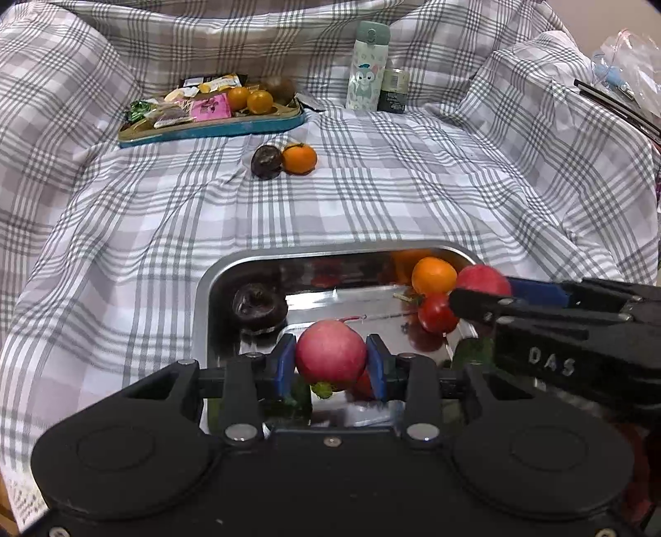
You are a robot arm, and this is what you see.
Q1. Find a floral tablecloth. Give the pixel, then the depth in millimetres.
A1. Not found.

Q2. Locate the small red tomato with one point.
A2. 436,314

Q3. Find the shiny metal tray and give the pixel.
A3. 207,298

Q4. is there a pale green bottle here
(Y/N)
A4. Y.

Q5. Give the pixel coordinates of a pink-red round fruit.
A5. 331,355

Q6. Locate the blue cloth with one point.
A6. Not in this picture.

